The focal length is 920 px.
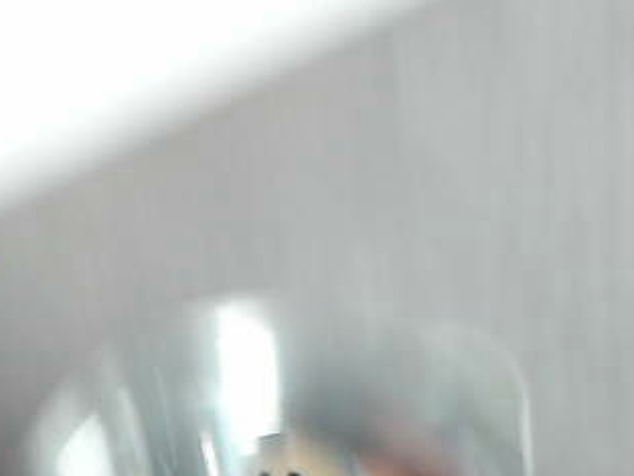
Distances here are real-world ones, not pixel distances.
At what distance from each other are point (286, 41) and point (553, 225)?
288 mm

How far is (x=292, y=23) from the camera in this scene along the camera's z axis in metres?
0.84

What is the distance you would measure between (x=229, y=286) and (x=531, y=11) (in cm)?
41.6

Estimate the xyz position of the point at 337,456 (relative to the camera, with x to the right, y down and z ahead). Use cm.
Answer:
(1.0, 10.8, 44.7)

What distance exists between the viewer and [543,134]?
763 millimetres

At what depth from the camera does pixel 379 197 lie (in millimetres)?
705

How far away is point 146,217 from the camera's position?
0.68 m

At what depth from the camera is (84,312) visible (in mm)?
615

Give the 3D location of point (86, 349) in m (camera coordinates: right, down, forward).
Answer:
(-0.152, 0.073, 0.597)

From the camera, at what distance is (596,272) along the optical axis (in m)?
0.67

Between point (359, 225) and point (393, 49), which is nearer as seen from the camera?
point (359, 225)

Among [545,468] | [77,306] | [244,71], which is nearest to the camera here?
[545,468]

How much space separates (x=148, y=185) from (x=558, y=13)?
417mm

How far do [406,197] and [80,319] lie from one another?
26.1 cm

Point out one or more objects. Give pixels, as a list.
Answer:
- lid (203, 442)

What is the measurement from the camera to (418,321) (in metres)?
0.63

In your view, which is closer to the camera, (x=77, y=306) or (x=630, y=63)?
(x=77, y=306)

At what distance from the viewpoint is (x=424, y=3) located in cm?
86.5
